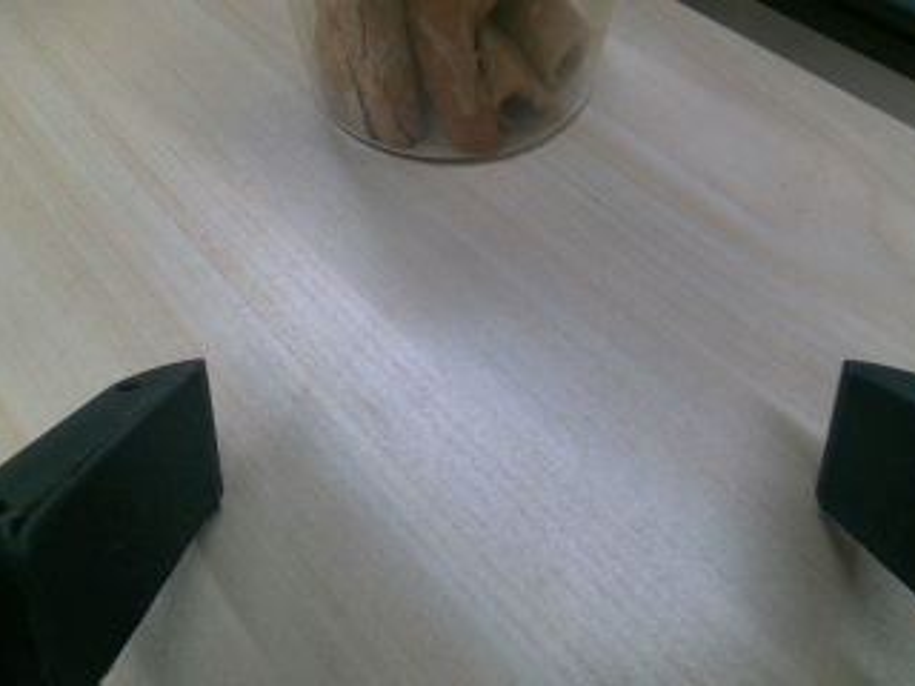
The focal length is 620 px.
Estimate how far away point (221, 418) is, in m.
0.102
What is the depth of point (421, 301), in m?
0.112
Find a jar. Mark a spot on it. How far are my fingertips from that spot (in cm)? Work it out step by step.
Where the fingertips would meet: at (511, 378), depth ≈ 11.2 cm
Jar: at (453, 78), depth ≈ 11.1 cm
Ahead = object depth − fingertip depth = 11.1 − 11.2 = -0.1 cm
Right of the fingertips ≈ -1.0 cm
Down from the fingertips ≈ -5.4 cm
Total distance = √(ahead² + right² + down²) = √((-0.1)² + (-1.0)² + (-5.4)²) = 5.5 cm
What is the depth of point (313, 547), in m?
0.093
